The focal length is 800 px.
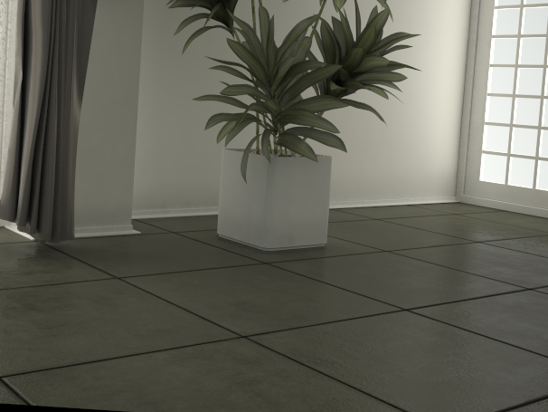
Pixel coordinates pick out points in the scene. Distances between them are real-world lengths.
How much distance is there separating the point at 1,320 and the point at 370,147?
2844 millimetres

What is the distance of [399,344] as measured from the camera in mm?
2007

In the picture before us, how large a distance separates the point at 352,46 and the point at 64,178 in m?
1.21

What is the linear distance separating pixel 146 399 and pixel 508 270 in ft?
6.10

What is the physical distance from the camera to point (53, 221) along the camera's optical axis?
2.64 metres

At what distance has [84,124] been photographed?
2951mm

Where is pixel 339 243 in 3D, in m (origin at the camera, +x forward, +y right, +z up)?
(3.29, 0.26, -0.15)

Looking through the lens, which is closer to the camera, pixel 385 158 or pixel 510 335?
pixel 510 335

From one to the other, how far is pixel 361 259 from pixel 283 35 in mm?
1399

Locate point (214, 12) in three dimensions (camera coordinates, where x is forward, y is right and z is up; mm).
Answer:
(3019, -226, 743)

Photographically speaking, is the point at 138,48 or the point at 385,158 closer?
the point at 138,48

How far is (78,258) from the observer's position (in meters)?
2.63

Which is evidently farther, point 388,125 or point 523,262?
point 388,125

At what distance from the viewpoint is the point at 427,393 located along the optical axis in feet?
5.56

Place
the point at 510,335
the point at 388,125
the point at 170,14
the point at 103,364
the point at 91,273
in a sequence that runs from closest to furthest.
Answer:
the point at 103,364
the point at 510,335
the point at 91,273
the point at 170,14
the point at 388,125

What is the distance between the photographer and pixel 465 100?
4878mm

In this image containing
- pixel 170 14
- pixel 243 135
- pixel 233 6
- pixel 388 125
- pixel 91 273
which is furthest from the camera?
pixel 388 125

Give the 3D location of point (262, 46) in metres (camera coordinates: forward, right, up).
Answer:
(2.86, -0.04, 0.57)

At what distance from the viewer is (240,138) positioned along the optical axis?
12.6ft

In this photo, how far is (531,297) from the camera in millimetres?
2621

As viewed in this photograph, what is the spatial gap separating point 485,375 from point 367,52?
5.27ft

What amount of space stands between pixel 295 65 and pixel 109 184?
2.83 feet

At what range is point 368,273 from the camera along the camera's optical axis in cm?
278
